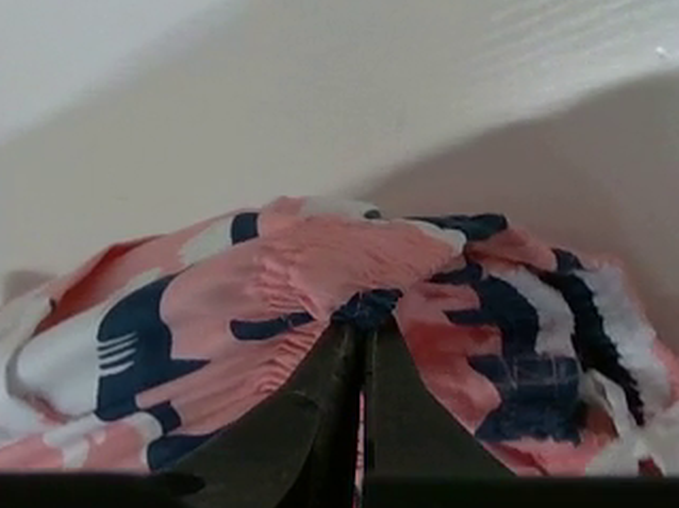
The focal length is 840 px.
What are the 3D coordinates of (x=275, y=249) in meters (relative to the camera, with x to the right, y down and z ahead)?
(-0.012, -0.001, 0.161)

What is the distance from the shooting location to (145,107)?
37.9cm

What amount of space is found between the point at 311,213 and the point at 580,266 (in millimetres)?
84

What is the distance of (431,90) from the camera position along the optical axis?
0.260 m

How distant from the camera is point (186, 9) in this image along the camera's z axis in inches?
13.37

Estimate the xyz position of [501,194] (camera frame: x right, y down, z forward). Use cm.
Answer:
(4.9, -1.8, 25.2)

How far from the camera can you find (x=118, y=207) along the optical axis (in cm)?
42.1

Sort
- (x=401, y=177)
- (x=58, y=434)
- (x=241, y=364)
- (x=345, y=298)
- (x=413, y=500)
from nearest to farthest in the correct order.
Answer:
(x=413, y=500) < (x=345, y=298) < (x=241, y=364) < (x=58, y=434) < (x=401, y=177)

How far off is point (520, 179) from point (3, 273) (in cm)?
40.9

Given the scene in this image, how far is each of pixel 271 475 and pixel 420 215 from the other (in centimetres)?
20.5

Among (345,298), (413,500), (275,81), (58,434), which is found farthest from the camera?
(275,81)

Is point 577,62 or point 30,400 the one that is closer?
point 30,400

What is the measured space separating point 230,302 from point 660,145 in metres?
0.119

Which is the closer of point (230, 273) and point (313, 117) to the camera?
point (230, 273)

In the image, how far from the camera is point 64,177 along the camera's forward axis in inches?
17.92

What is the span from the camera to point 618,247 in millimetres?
227

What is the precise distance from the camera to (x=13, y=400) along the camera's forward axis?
19.3cm

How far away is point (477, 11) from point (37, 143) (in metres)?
0.308

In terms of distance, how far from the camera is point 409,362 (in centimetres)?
11.7

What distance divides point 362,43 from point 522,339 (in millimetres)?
132

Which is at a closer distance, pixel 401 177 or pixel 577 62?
pixel 577 62

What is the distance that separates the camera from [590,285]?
20.9 cm

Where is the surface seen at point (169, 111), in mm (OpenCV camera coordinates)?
(-73, -62, 367)
